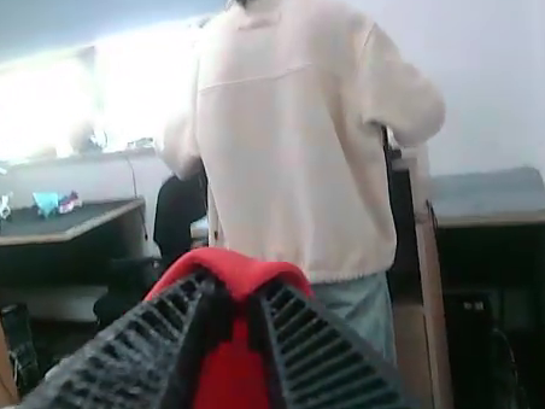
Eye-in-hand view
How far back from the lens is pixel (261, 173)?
About 1073 mm

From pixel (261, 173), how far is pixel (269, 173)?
About 18 mm

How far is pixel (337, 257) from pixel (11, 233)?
About 1540 mm

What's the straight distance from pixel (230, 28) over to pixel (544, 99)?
About 1041 mm

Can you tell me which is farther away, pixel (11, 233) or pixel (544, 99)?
Pixel (11, 233)

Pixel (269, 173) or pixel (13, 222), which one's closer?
Pixel (269, 173)

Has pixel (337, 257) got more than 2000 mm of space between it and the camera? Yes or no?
No

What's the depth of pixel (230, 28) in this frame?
About 1060 mm

